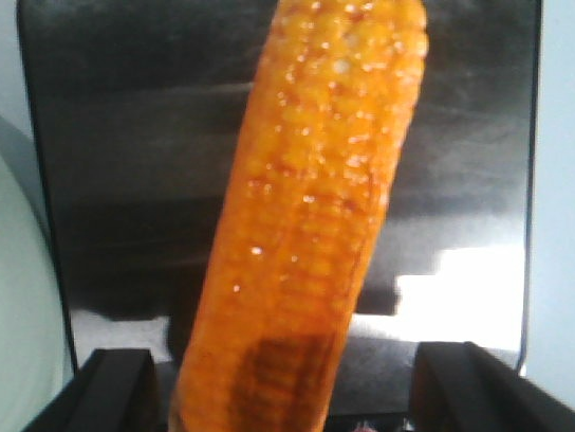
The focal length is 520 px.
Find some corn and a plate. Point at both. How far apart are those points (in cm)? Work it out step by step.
Corn: pixel (336, 84), depth ≈ 10.5 cm
Plate: pixel (1, 336), depth ≈ 18.9 cm
Difference across the image ≈ 12.8 cm
Depth difference = 18.9 − 10.5 = 8.4 cm
Straight-line distance = √(difference across the image² + depth difference²) = √(12.8² + 8.4²) = 15.3 cm
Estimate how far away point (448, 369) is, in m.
0.104
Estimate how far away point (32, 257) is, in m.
0.176
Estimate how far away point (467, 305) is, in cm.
15.4
